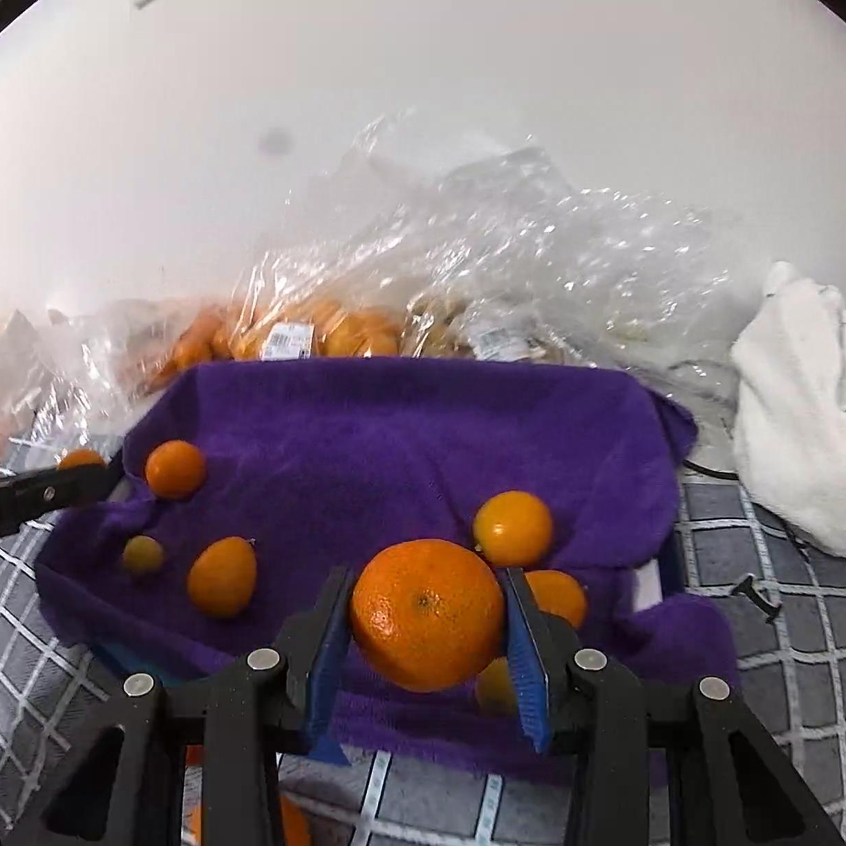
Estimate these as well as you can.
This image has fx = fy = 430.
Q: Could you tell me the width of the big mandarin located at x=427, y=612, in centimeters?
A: 3.7
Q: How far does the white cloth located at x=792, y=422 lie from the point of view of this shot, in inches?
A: 6.6
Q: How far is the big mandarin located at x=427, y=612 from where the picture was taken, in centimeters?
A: 9.3
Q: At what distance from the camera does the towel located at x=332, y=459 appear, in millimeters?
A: 253
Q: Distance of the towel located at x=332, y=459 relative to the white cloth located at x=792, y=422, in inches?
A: 10.7
